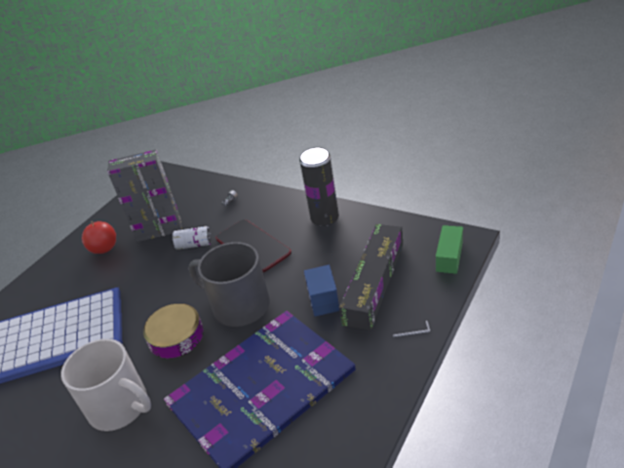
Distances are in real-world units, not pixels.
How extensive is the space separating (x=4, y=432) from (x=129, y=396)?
0.197 meters

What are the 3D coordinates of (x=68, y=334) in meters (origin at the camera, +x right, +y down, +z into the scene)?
(-0.379, 0.157, 0.949)

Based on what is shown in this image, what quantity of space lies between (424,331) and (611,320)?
0.427 meters

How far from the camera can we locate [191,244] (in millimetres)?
1085

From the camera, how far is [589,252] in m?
2.066

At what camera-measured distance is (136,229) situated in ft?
3.680

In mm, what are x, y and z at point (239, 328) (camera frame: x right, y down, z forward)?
(-111, 144, 930)

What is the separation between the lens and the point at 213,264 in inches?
37.46

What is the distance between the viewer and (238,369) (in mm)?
853

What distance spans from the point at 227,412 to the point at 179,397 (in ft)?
0.252

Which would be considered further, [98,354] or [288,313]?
[288,313]

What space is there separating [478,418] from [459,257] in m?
0.834

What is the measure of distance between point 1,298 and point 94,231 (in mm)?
196

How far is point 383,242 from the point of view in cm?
97.6

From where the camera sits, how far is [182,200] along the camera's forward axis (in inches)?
48.27

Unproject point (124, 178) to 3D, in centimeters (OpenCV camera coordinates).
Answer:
(-32.5, -9.5, 105.5)

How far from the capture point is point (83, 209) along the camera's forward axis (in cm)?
273.5

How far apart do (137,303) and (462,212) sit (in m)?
1.589

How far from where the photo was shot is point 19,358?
92.5 cm
